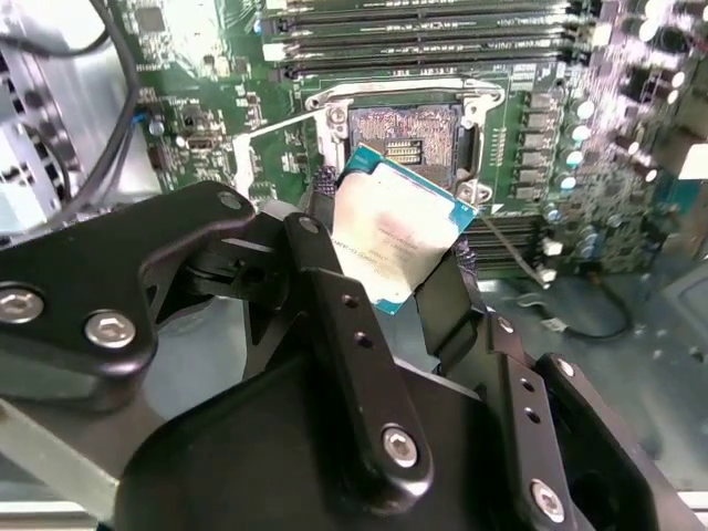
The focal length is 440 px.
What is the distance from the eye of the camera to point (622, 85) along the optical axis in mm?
222

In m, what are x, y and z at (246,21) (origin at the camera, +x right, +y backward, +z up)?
(-0.051, -0.209, 0.116)

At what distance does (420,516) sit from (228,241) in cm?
6.6

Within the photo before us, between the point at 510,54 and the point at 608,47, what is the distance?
4.8cm

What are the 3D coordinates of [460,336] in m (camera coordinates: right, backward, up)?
(0.031, -0.125, -0.021)

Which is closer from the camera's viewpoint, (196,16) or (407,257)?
(407,257)

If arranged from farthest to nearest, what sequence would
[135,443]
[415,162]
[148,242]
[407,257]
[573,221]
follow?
[573,221], [415,162], [407,257], [148,242], [135,443]

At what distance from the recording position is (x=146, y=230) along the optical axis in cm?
8.2

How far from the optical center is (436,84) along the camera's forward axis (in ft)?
0.729

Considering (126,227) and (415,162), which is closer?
(126,227)

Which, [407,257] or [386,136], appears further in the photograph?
[386,136]

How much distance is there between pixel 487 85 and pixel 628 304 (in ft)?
0.513

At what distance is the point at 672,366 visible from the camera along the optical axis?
0.223 metres

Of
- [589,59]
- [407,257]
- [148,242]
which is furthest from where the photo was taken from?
[589,59]

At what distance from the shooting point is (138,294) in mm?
68

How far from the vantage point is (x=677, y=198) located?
0.817ft

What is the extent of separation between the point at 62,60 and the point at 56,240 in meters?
0.222

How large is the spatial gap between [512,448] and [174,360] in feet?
0.728

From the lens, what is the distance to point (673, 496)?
0.083m

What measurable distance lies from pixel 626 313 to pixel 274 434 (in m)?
0.259

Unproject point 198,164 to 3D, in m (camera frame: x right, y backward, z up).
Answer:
(-0.088, -0.250, 0.057)

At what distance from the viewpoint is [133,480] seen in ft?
0.173

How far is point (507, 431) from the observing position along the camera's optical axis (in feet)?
0.252
